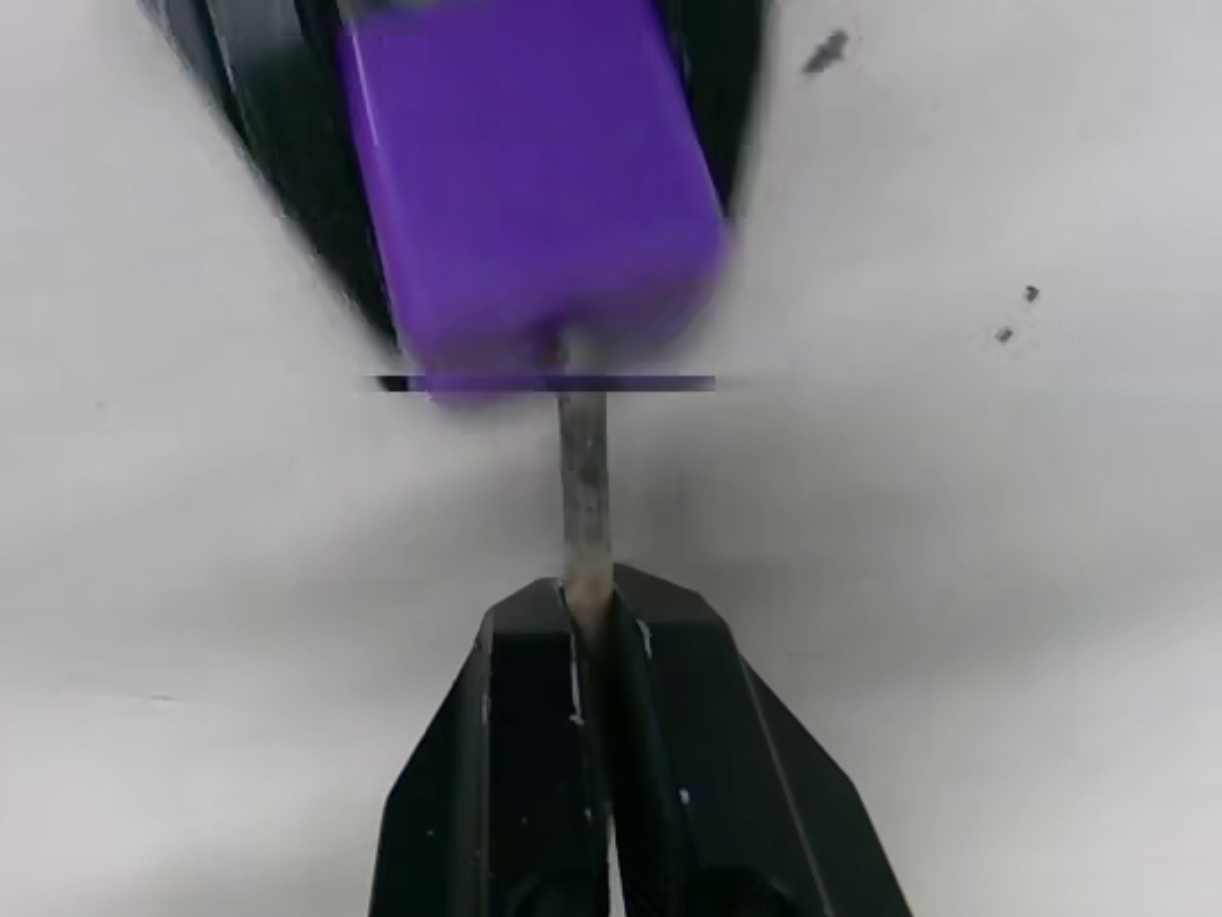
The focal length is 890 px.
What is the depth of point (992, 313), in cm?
10.6
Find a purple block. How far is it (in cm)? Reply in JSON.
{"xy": [539, 191], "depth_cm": 8.0}
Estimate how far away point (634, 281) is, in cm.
8.1
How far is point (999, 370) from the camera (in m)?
0.105
